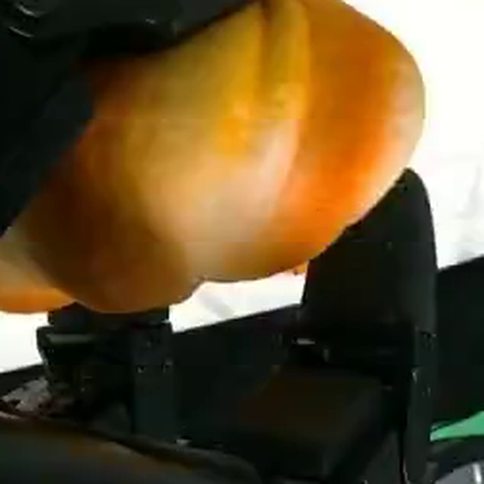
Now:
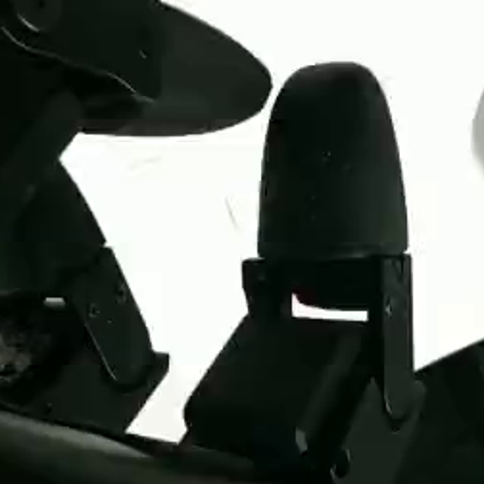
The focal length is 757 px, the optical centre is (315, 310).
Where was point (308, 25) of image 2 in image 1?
out of view
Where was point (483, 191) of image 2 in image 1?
out of view
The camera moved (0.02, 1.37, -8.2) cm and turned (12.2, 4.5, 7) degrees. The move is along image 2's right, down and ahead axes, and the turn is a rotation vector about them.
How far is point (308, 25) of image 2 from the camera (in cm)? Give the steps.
Match in image 1: out of view, so can't triangulate
Estimated depth ≈ 24.1 cm
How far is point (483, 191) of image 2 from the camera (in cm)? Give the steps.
Match in image 1: out of view, so can't triangulate
Estimated depth ≈ 38.2 cm
